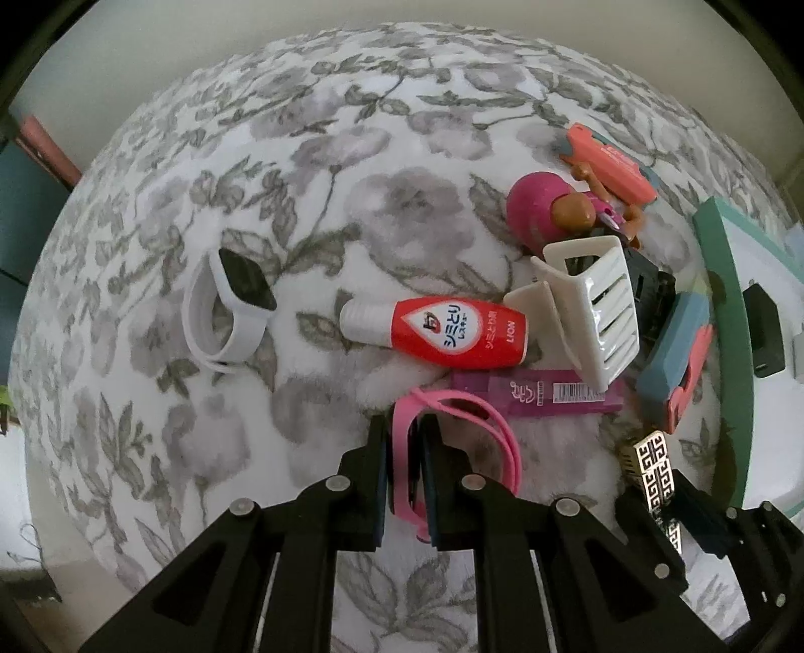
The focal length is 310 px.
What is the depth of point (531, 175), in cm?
11.6
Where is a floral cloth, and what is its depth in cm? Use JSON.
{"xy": [358, 161], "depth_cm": 16.6}
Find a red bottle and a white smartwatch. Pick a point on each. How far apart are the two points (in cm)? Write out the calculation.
Red bottle: pixel (450, 332), depth ≈ 11.4 cm
White smartwatch: pixel (227, 275), depth ≈ 11.8 cm
Gap across the image ≈ 9.8 cm
Depth gap = 11.8 - 11.4 = 0.4 cm
Total distance = √(gap across the image² + depth gap²) = √(9.8² + 0.4²) = 9.8 cm
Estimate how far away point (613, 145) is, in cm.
13.4
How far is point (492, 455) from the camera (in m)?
0.119
